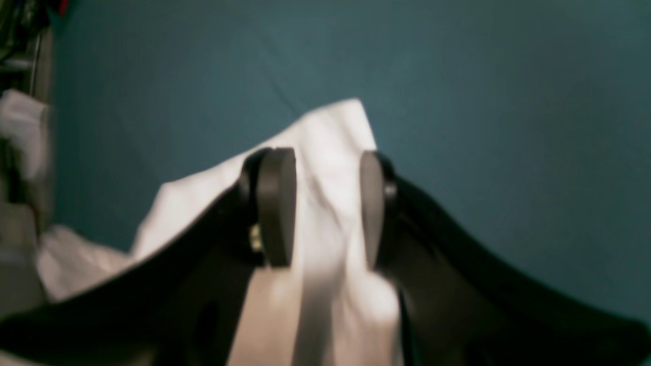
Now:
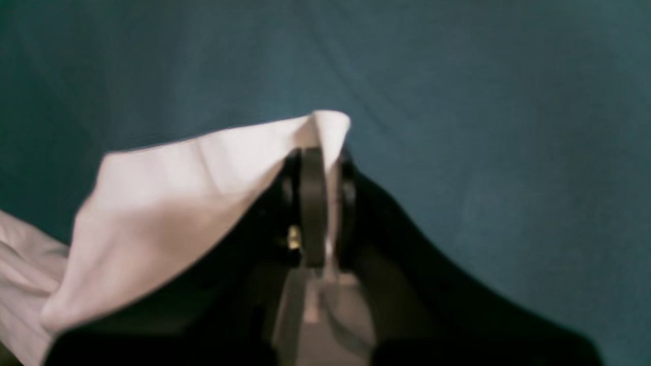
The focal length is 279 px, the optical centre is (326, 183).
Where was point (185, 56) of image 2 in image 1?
[206, 124]
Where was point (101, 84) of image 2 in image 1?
[169, 151]
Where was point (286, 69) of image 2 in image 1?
[253, 119]
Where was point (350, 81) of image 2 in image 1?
[284, 116]
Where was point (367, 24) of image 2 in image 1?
[290, 79]
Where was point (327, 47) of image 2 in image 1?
[271, 99]
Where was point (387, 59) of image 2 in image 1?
[302, 97]
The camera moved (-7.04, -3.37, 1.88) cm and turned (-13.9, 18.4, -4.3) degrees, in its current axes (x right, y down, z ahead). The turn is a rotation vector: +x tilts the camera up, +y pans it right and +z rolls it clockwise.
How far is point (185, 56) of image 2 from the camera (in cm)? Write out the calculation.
Same point in image 1: (206, 124)
Lens distortion: small
With the camera's turn undone = (206, 124) rotated by (13.9, -18.4, 4.3) degrees = (65, 5)
Shift in x = 65 - 185 = -120 px
Pixels from centre = 65 - 326 = -261 px
Depth = (focal length * move right - pixels from centre * move ahead) / shift = (279 * (-7.04) - (-261) * 1.88) / (-120) = (-1964.16 - (-490.68)) / (-120) = -1473.48 / (-120) = 12.3 cm
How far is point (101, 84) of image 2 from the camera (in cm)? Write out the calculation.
Same point in image 1: (169, 151)
Lens distortion: small
With the camera's turn undone = (169, 151) rotated by (13.9, -18.4, 4.3) degrees = (4, 35)
Shift in x = 4 - 101 = -97 px
Pixels from centre = 4 - 326 = -322 px
Depth = (focal length * move right - pixels from centre * move ahead) / shift = (279 * (-7.04) - (-322) * 1.88) / (-97) = (-1964.16 - (-605.36)) / (-97) = -1358.8 / (-97) = 14.0 cm
